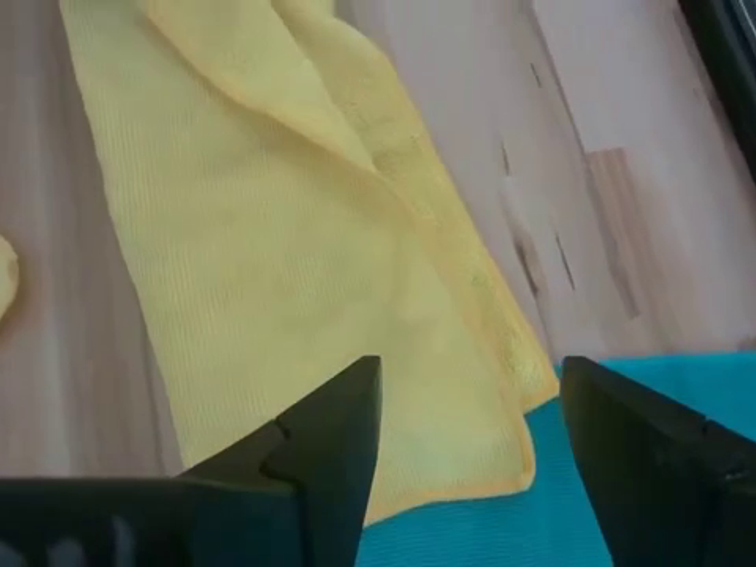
how far from the cloth at (x=307, y=260) are the gripper tips right now
(in centimetres) Write numbers in words.
fifteen centimetres
relative position of the teal microfiber towel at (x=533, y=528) wrt fingertips in gripper coords
(in centimetres) Write numbers in words.
right four centimetres; down twelve centimetres; forward seven centimetres
